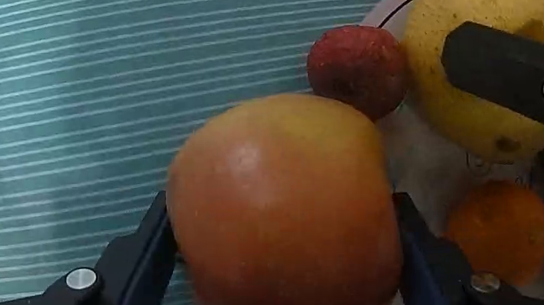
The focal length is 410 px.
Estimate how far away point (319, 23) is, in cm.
15.2
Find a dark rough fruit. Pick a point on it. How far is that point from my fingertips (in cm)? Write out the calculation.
Where the fingertips would meet: at (276, 204), depth ≈ 13.1 cm
Dark rough fruit: at (359, 65), depth ≈ 12.5 cm
Forward = object depth - fingertip depth = 12.5 - 13.1 = -0.6 cm
Right of the fingertips ≈ 2.6 cm
Down from the fingertips ≈ -4.5 cm
Straight-line distance = √(forward² + right² + down²) = √((-0.6)² + 2.6² + (-4.5)²) = 5.2 cm
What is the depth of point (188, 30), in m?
0.139
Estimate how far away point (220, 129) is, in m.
0.087
